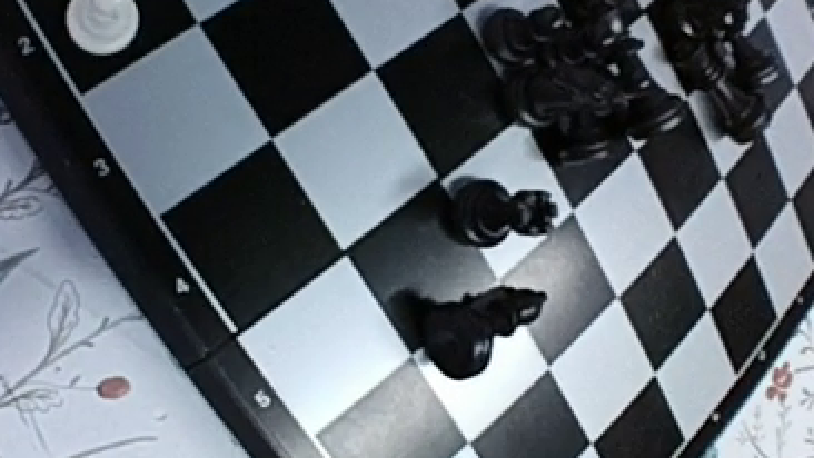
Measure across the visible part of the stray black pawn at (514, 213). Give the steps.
Real size ≈ 2.7 cm
Endpoints: (452, 213), (557, 213)
Size in pixels = 557 - 452 = 105 px
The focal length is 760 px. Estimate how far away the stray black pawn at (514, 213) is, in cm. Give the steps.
Distance = focal length * real size / size in pixels = 760 * 2.7 / 105 = 19.5 cm
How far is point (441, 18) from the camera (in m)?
0.19
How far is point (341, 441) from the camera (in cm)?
17.5
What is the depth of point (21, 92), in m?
0.15
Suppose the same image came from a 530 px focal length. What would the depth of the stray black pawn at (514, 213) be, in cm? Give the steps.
Distance = focal length * real size / size in pixels = 530 * 2.7 / 105 = 13.6 cm
